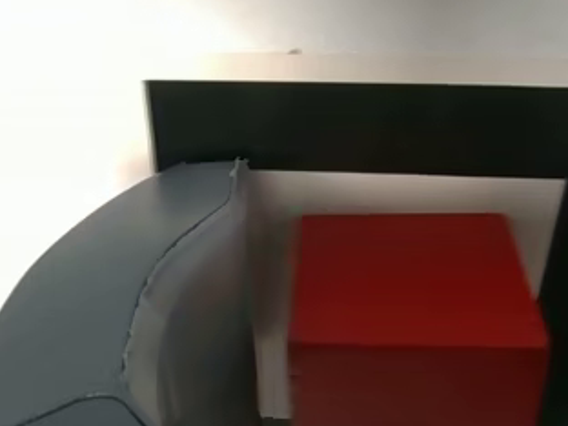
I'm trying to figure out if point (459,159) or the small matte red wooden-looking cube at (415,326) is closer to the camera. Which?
The small matte red wooden-looking cube at (415,326)
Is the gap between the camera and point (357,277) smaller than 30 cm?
Yep
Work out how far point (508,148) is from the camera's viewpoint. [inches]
5.3 in
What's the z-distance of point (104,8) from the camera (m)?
0.126 m
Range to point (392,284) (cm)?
12.2 cm
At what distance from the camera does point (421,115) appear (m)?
0.133 m
